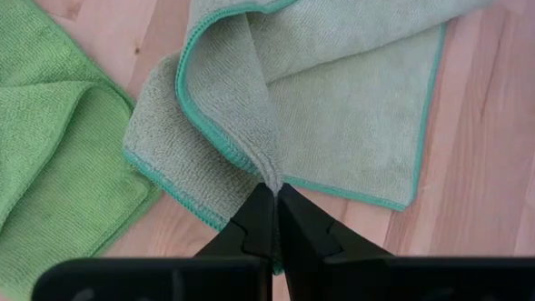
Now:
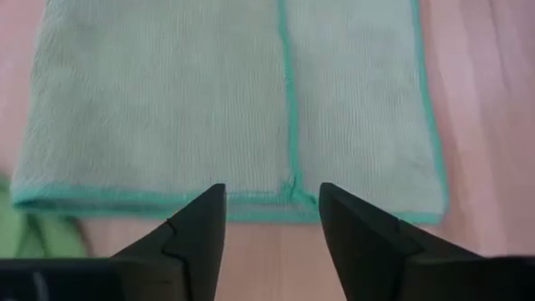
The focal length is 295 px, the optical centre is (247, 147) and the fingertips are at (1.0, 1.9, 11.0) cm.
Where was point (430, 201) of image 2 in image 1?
[402, 195]
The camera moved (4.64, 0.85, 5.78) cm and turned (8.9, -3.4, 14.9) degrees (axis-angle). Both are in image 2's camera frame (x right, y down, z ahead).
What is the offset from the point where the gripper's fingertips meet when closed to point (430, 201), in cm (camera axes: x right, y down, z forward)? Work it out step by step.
Match in image 1: (402, 195)
Lens distortion: small, but the shift is too small to rely on once the turn is undone
Depth ~ 17.6 cm
Right of the camera = (x - centre x) * depth / focal length = (430 - 247) * 17.6 / 295 = 10.9 cm
Down from the camera = (y - centre y) * depth / focal length = (201 - 147) * 17.6 / 295 = 3.2 cm
From the fingertips = (right, down, depth) - fingertips = (10.9, 3.2, 17.6) - (1.0, 1.9, 11.0) = (9.9, 1.3, 6.6) cm
Would the fingertips close on that exact spot? no
